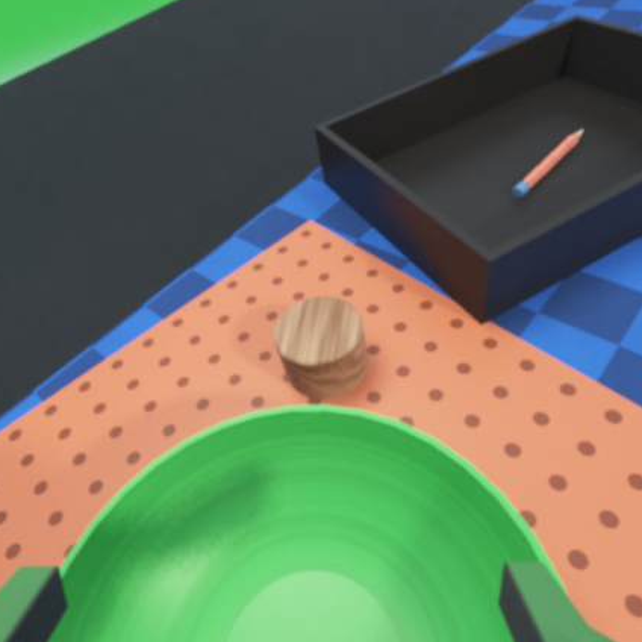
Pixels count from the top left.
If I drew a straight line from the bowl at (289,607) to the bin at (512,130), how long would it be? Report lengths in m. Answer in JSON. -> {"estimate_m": 0.414}
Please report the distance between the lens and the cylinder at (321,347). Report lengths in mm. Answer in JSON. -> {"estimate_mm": 266}
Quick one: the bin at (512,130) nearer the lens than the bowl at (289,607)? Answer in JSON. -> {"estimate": false}
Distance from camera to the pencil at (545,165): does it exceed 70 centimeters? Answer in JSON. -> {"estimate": false}
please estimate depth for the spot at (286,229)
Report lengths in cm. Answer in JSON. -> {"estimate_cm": 40.4}
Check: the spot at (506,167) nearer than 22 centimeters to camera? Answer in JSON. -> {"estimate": false}
